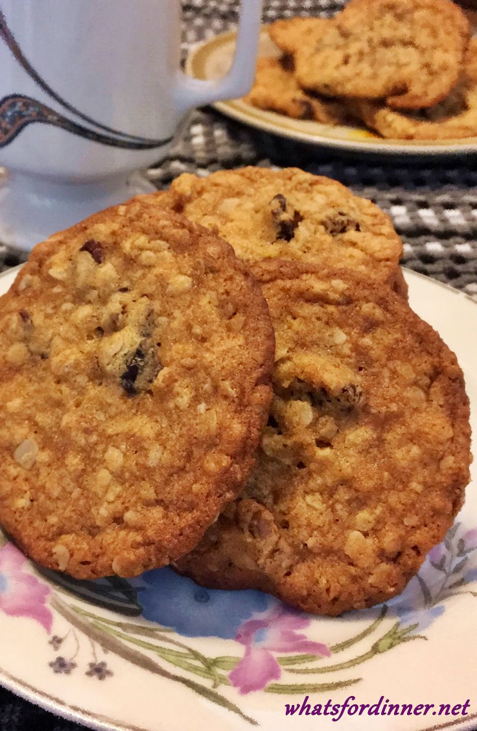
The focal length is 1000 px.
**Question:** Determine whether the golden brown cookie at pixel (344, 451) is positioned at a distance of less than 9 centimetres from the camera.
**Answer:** No.

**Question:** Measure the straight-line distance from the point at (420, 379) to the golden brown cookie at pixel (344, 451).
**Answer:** 2.7 centimetres.

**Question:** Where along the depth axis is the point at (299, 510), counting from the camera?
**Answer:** 22.4 centimetres.

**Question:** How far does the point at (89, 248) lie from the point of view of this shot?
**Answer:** 24.1 centimetres.

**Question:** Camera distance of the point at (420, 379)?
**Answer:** 23.7 centimetres.

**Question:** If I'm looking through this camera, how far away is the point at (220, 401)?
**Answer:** 21.7 centimetres.

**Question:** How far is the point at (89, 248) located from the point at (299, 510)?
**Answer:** 8.0 centimetres.

